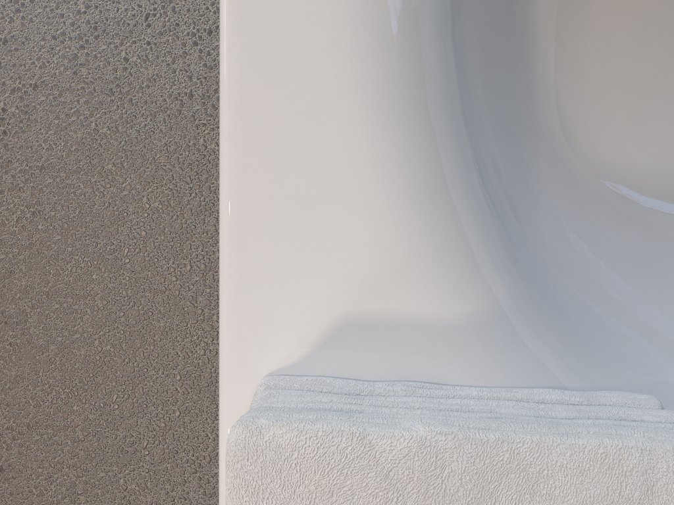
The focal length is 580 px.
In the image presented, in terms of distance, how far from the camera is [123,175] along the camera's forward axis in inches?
37.8

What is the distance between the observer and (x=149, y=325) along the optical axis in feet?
3.15

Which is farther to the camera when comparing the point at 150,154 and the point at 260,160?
the point at 150,154

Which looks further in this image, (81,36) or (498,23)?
(81,36)

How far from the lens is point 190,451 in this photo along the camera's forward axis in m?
0.96

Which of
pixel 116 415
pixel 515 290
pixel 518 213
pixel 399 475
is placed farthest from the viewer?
pixel 116 415

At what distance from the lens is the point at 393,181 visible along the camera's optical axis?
18.1 inches

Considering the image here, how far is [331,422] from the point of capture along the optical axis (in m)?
0.33

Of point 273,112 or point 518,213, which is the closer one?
point 273,112

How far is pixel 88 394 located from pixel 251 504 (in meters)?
0.73

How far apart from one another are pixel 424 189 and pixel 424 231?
0.11 feet

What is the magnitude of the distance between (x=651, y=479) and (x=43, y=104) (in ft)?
3.24

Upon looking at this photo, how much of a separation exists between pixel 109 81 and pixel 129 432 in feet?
1.90

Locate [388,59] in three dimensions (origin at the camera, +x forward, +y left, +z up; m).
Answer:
(0.47, -0.04, 0.15)

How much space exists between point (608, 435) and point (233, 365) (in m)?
0.27

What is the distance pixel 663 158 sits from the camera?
0.93m

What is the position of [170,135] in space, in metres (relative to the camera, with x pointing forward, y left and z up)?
(0.96, 0.27, 0.18)

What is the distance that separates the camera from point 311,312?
0.45 m

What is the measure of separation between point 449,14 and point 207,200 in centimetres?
55

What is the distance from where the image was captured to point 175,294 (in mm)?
959

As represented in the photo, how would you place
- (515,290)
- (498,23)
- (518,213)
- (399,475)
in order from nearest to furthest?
(399,475) < (515,290) < (518,213) < (498,23)

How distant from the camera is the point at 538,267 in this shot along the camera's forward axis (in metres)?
0.66

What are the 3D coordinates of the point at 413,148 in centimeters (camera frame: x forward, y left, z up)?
(47, -6, 8)
